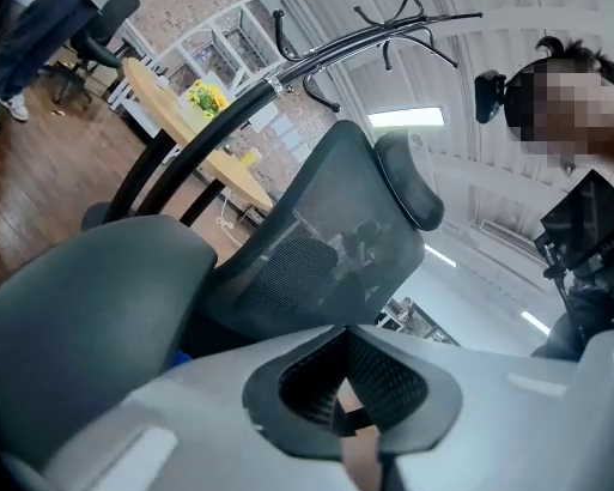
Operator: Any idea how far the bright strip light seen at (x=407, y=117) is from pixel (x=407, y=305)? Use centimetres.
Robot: Best guess: 325.5 cm.
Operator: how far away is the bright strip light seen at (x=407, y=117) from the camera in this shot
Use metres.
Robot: That's 1.383 m.
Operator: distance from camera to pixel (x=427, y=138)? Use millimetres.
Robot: Approximately 1856 mm.
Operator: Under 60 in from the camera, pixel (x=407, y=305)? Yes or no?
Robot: No.
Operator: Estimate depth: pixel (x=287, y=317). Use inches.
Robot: Its depth is about 15.1 in.
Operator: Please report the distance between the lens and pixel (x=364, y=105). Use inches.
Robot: Its depth is about 87.3 in.
